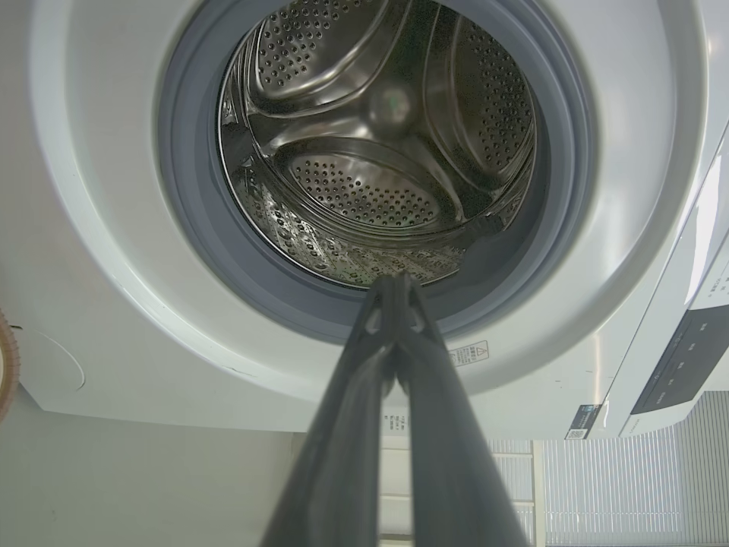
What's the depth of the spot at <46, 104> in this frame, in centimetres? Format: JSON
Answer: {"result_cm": 28.4}
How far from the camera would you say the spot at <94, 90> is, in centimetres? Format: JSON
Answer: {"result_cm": 28.8}
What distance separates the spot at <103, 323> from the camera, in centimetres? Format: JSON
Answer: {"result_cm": 40.1}
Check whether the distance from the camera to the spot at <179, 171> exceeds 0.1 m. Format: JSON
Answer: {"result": true}
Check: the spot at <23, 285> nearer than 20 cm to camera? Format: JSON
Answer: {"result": false}
